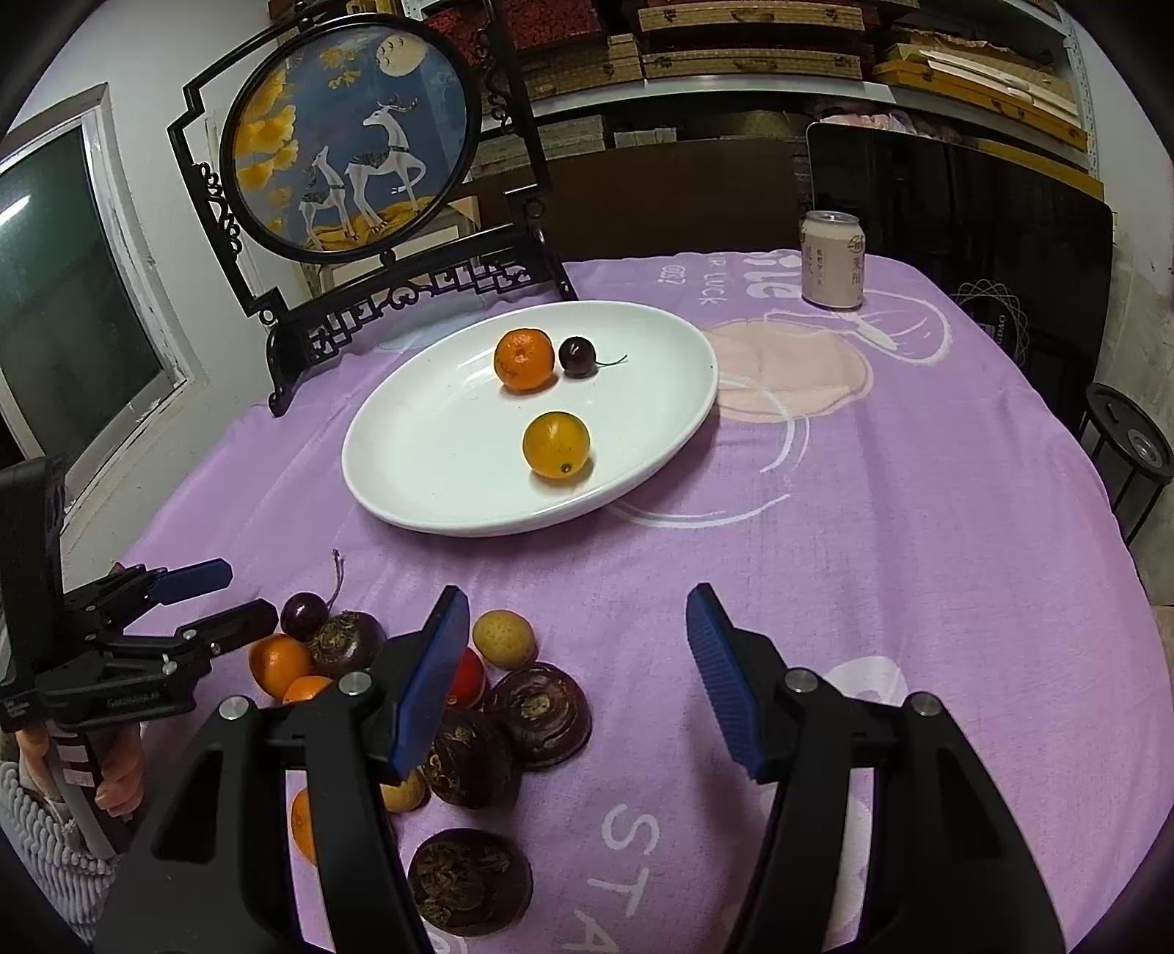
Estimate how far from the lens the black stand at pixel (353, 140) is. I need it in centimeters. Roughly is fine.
34 cm.

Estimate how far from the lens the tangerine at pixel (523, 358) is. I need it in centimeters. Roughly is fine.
31 cm.

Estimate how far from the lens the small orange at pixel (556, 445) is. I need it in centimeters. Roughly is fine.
23 cm.

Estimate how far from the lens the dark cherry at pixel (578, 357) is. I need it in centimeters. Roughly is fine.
32 cm.

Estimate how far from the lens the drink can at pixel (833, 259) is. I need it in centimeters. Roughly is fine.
33 cm.

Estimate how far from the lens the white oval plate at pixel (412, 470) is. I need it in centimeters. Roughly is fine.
29 cm.

